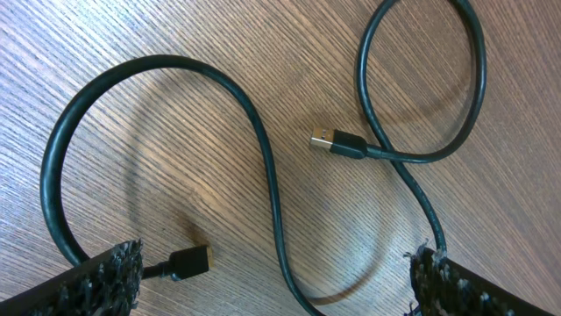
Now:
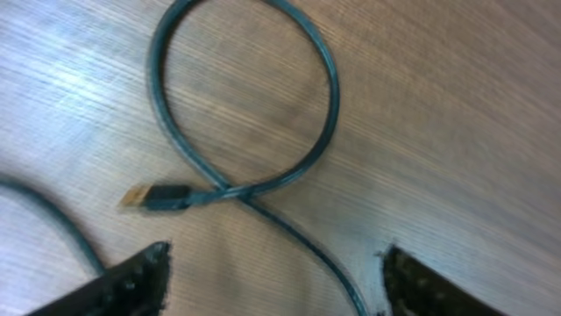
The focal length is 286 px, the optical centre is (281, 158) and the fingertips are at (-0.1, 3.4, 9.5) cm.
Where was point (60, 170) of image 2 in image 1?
[274, 94]
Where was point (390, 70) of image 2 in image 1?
[513, 95]
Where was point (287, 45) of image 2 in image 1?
[456, 49]
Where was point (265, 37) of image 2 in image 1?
[445, 37]
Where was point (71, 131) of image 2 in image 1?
[291, 65]
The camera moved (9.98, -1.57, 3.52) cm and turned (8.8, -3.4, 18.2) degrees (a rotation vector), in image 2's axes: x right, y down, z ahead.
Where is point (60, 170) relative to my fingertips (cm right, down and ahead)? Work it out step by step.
Same point in image 1: (274, 94)
Lens distortion: small
With the camera's turn undone = (274, 94) rotated by (-8.8, 3.4, -18.2) degrees = (278, 141)
Disparity in x = 278 - 60 = 218 px
Pixels from centre = 278 - 281 = -3 px
Depth = (focal length * move right - pixels from centre * move ahead) / disparity = (286 * 9.98 - (-3) * 3.52) / 218 = (2854.28 - (-10.56)) / 218 = 2864.84 / 218 = 13.1 cm
Right of the camera ~ -10.3 cm
Down from the camera ~ 0.5 cm
Offset = (right, down, depth) - fingertips = (-10.3, 0.5, 13.1) - (-0.1, 3.4, 9.5) = (-10.2, -2.9, 3.6) cm
Would closing now pinch that exact spot? no
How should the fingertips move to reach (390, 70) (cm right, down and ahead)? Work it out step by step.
Same point in image 1: (513, 95)
Lens distortion: small
With the camera's turn undone = (513, 95) rotated by (-8.8, 3.4, -18.2) degrees = (507, 65)
Disparity in x = 507 - 390 = 117 px
Pixels from centre = 507 - 281 = 226 px
Depth = (focal length * move right - pixels from centre * move ahead) / disparity = (286 * 9.98 - 226 * 3.52) / 117 = (2854.28 - 795.52) / 117 = 2058.76 / 117 = 17.6 cm
Right of the camera ~ 6.8 cm
Down from the camera ~ -5.5 cm
Offset = (right, down, depth) - fingertips = (6.8, -5.5, 17.6) - (-0.1, 3.4, 9.5) = (6.9, -8.9, 8.1) cm
Would closing now pinch that exact spot? no
